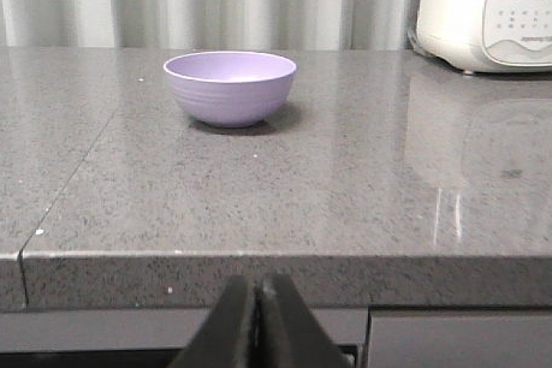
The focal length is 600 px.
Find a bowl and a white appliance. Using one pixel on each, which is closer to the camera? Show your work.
Bowl: pixel (225, 87), depth ~ 54.0 cm
White appliance: pixel (508, 5), depth ~ 73.7 cm
Compare the depths: 54.0 < 73.7
Answer: bowl
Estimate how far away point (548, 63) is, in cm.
76.7
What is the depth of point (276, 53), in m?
0.941
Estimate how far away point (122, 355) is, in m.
0.417
